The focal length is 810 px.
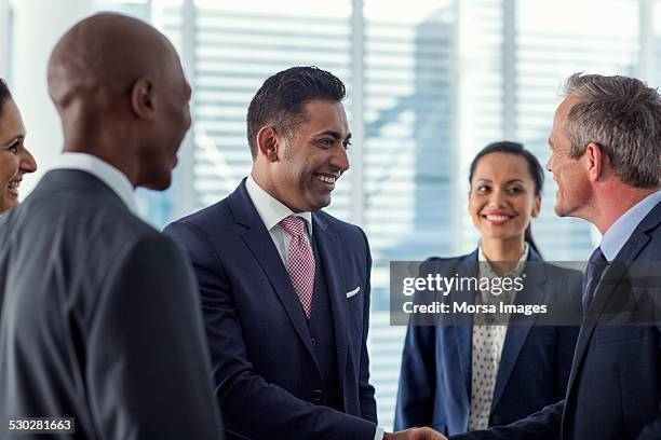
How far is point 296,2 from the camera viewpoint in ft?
15.3

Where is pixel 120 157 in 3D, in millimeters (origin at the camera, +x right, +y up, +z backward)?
(-295, 87, -1141)

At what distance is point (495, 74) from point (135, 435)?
172 inches

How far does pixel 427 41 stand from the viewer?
4867 millimetres

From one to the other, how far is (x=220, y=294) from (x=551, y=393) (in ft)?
4.01

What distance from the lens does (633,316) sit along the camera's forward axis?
1799 mm

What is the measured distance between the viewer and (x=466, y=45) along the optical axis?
4.93 m

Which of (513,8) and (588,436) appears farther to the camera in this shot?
(513,8)

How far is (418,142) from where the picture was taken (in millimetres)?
4895

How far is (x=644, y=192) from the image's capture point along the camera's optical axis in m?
1.94

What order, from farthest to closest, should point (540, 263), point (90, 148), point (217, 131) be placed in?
point (217, 131) → point (540, 263) → point (90, 148)

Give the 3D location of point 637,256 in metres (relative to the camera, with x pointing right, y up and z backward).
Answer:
(0.69, -0.08, -1.81)

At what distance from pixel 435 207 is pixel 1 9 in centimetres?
262

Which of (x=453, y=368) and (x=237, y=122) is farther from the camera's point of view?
(x=237, y=122)

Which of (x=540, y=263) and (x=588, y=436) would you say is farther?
(x=540, y=263)

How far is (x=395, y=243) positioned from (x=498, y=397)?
2.30m

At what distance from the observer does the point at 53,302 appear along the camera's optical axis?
103 cm

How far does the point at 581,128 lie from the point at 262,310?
0.91 meters

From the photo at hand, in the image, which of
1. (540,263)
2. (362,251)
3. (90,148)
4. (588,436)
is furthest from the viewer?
(540,263)

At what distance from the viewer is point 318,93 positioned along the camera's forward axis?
7.44 feet

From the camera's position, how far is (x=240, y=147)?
4586 mm

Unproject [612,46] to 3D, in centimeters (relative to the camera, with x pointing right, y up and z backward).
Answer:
(183, 112, -525)

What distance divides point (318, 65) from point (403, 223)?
106 cm
